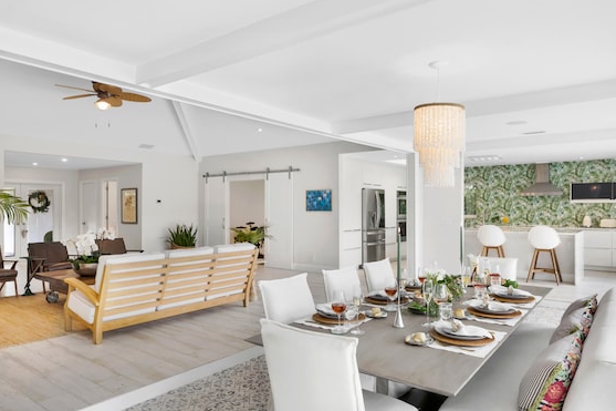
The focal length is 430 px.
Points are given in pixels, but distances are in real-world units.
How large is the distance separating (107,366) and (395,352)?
258 centimetres

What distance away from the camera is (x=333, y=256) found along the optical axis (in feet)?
27.4

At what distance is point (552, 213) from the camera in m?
9.68

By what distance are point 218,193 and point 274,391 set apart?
8653 mm

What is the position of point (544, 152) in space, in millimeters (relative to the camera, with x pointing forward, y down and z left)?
(7809, -980, -4378)

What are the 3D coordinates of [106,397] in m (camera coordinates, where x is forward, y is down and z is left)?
(2.88, 1.30, 1.36)

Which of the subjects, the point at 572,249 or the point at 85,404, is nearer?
the point at 85,404

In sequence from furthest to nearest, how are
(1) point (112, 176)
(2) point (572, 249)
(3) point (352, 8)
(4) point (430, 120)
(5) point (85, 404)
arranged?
1. (1) point (112, 176)
2. (2) point (572, 249)
3. (4) point (430, 120)
4. (5) point (85, 404)
5. (3) point (352, 8)

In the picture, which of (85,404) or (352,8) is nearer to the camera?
(352,8)

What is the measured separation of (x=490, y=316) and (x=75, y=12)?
3.17 metres

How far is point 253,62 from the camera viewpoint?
3.50 m

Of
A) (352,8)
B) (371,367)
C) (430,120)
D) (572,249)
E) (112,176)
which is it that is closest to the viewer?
(371,367)

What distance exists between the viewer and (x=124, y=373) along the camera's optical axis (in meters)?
3.31

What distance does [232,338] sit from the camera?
419 cm

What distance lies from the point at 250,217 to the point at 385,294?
30.3ft

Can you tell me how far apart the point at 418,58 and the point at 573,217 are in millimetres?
8028

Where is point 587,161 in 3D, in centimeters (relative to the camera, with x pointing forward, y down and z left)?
(917, -96, -609)

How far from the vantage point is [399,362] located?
192 cm

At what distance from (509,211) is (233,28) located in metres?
9.17

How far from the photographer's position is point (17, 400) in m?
2.86

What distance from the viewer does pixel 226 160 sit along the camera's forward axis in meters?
10.1

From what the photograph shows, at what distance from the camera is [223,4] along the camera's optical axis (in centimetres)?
255

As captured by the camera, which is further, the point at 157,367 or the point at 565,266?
the point at 565,266
